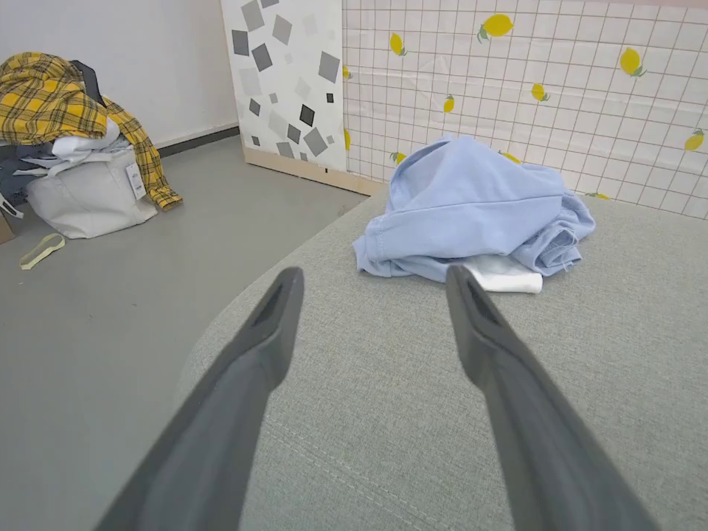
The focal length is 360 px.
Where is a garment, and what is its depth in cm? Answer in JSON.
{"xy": [477, 205], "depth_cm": 32.0}
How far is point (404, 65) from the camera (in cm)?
104.8
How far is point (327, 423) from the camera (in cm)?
25.2
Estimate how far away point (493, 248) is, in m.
0.318
